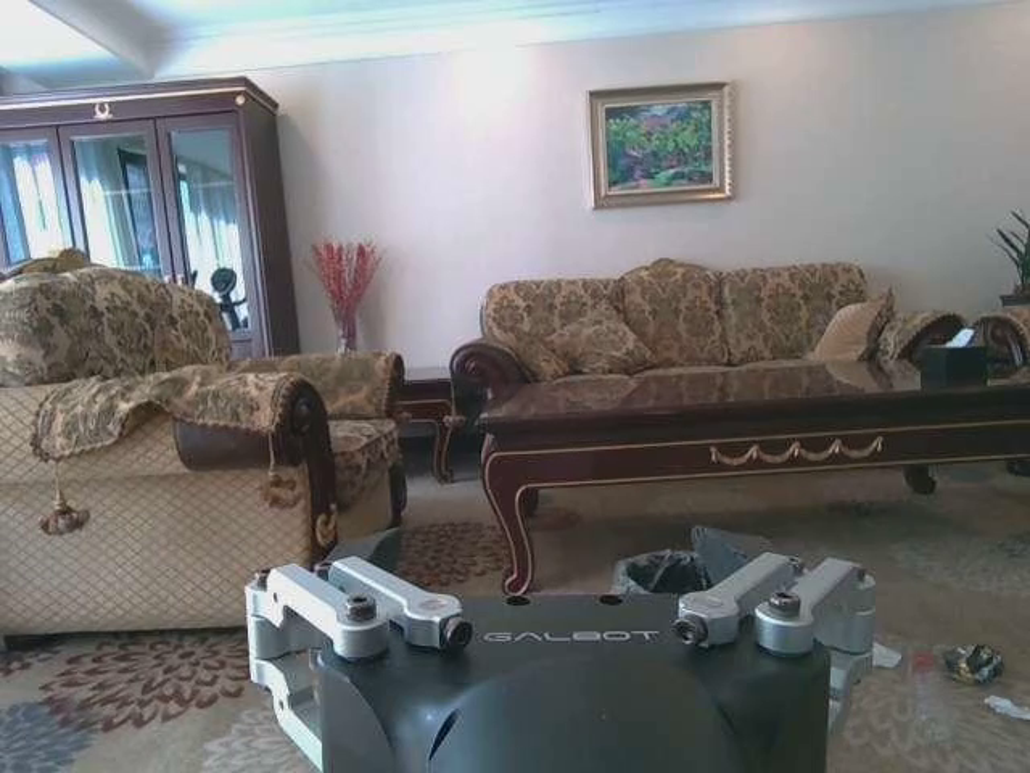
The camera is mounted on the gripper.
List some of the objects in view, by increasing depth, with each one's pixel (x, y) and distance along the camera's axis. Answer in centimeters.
1. crumpled snack wrapper: [977, 664]; 121.6 cm
2. floral sofa: [147, 474]; 142.8 cm
3. brown wooden coffee table: [810, 417]; 165.7 cm
4. black tissue box: [939, 366]; 183.0 cm
5. wooden side table: [427, 393]; 295.2 cm
6. throw pillow: [853, 332]; 297.5 cm
7. throw pillow: [599, 342]; 319.3 cm
8. dark wooden cabinet: [181, 182]; 332.8 cm
9. floral sofa: [668, 316]; 338.7 cm
10. framed painting: [671, 144]; 357.7 cm
11. vase with red flowers: [345, 271]; 361.2 cm

